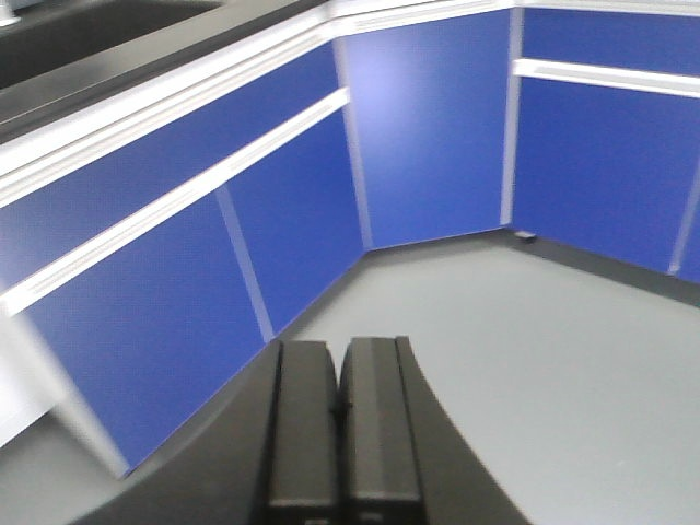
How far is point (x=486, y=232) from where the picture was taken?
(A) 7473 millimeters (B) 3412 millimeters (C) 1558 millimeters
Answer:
C
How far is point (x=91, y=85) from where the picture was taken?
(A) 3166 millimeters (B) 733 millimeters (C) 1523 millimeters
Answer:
B
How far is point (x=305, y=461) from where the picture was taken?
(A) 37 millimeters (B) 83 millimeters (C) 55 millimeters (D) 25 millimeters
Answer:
B
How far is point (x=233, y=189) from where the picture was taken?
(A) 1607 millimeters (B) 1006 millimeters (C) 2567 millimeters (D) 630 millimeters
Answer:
B
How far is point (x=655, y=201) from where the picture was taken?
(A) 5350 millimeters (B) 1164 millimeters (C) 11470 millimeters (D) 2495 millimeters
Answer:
B
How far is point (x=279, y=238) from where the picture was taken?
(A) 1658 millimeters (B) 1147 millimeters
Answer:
B
